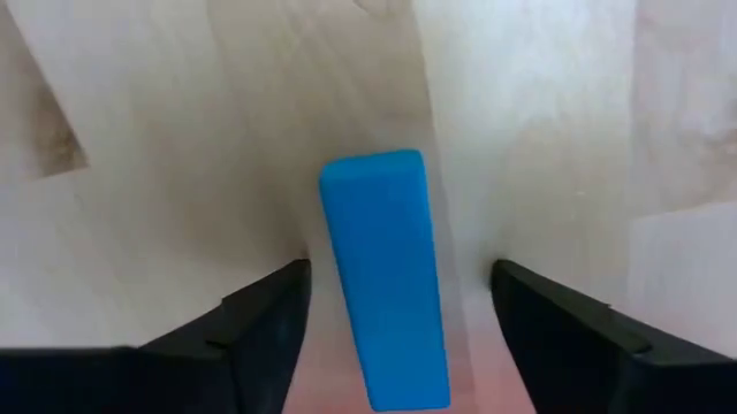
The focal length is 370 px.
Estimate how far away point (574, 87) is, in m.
0.078
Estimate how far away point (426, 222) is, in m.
0.078
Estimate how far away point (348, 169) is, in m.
0.076
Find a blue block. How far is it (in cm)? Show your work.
Location: (386, 276)
Edge pixels: (342, 289), (436, 277)
Size in pixels = sqrt((436 - 342)**2 + (289 - 277)**2) = 95 px
Actual size ~ 2.1 cm
Depth = focal length * actual size / size in pixels = 370 * 2.1 / 95 = 8.2 cm
